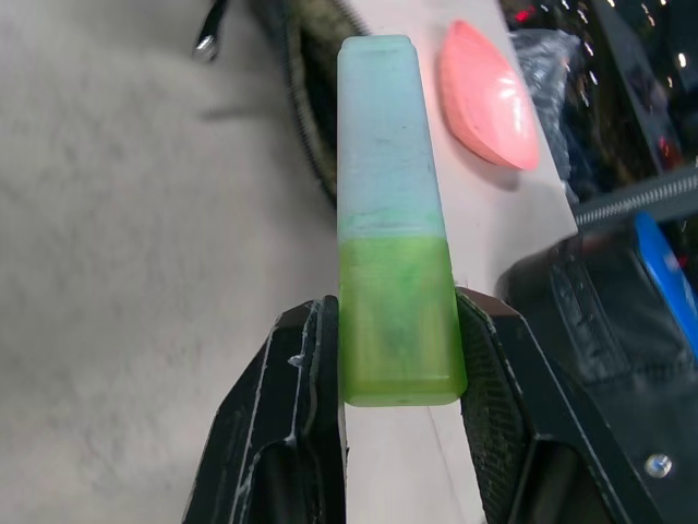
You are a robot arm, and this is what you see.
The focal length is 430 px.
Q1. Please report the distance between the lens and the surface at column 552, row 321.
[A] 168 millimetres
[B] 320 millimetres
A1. B

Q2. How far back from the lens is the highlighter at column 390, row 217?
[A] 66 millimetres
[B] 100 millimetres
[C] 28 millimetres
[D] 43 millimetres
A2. B

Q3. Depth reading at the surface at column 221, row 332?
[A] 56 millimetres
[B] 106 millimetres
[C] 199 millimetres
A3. C

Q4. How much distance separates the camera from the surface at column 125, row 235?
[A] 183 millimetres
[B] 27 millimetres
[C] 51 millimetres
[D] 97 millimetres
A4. A

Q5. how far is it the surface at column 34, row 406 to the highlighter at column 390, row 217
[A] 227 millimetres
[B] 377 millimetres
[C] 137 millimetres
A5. C

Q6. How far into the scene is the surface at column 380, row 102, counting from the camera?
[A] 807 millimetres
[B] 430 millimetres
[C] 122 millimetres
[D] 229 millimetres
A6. C

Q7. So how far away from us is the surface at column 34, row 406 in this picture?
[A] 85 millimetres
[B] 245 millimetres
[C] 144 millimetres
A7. C

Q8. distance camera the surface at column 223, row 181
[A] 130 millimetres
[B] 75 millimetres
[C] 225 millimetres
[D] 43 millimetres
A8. C

